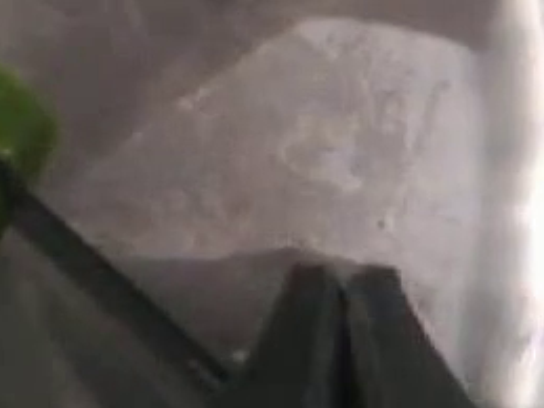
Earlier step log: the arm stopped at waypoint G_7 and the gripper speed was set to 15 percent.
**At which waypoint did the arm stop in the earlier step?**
The arm stopped at waypoint G_7.

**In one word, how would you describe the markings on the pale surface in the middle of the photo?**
Blotchy

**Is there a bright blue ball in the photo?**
No, there is no bright blue ball in the photo.

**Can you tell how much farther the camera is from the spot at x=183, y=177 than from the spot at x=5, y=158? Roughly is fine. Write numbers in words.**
thirty-nine millimetres

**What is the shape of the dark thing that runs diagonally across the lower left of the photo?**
Long, thin and straight

